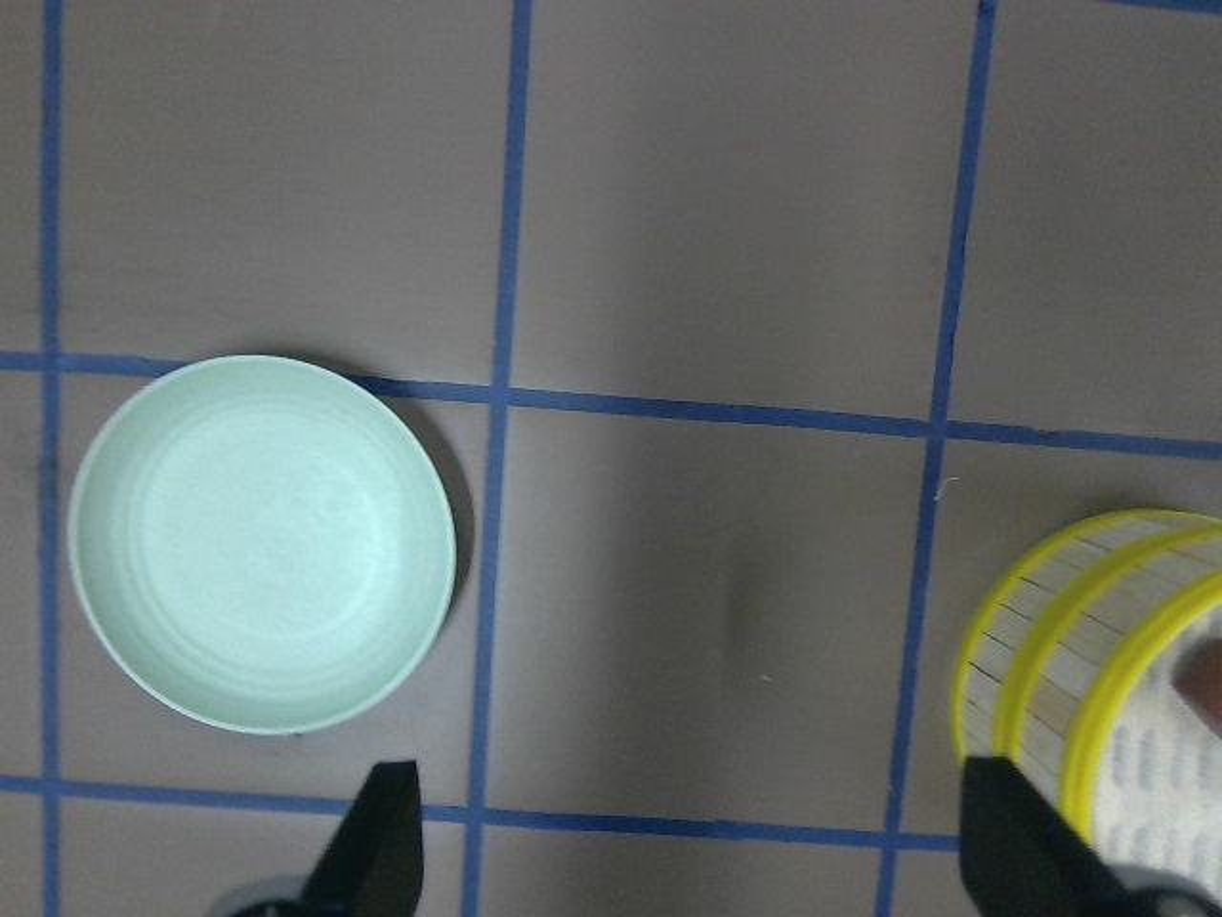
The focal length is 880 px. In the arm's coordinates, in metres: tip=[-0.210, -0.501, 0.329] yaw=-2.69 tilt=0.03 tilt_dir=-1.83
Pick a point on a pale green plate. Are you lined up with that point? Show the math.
Pale green plate: pixel (260, 526)
Where the gripper would land: (629, 513)
Offset right in the picture ≈ -0.203 m
Offset up in the picture ≈ -0.005 m
Picture right, in the arm's axes = (cos(yaw), sin(yaw)) = (cos(-2.69), sin(-2.69)) = (-0.900, -0.436)
Picture up, in the arm's axes = (-sin(yaw), cos(yaw)) = (0.436, -0.900)
Move = offset right · picture right + offset up · picture up = -0.203 · (-0.900, -0.436) + (-0.005) · (0.436, -0.900) = (0.181, 0.093) m
Target = tip + move = (-0.210, -0.501) + (0.181, 0.093) = (-0.029, -0.408) m
Distance to move = √(0.181² + 0.093²) = 0.203 m
Lined up (within 0.02 m)? 0.203 ≥ 0.02, so no
